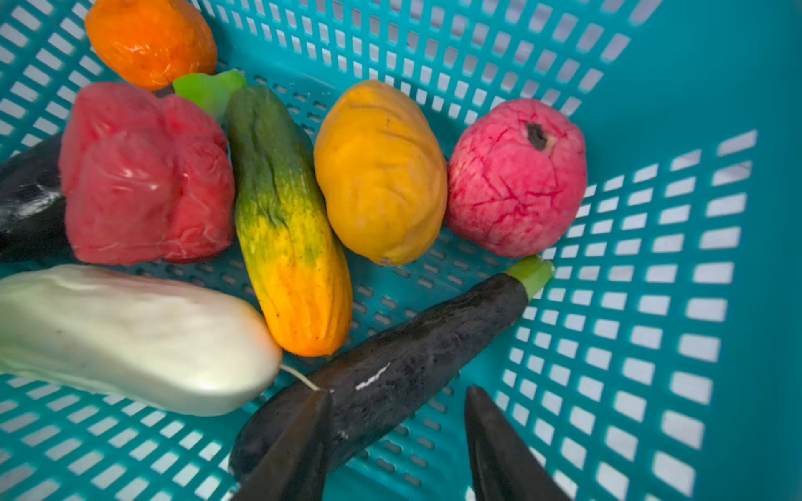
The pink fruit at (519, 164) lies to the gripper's right.
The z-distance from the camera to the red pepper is 4.3 inches.
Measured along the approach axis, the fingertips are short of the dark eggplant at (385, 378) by 1.0 inches.
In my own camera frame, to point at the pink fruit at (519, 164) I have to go up.
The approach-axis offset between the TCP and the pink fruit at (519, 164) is 2.5 inches.
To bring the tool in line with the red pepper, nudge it left.
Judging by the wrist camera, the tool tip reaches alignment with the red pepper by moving up.
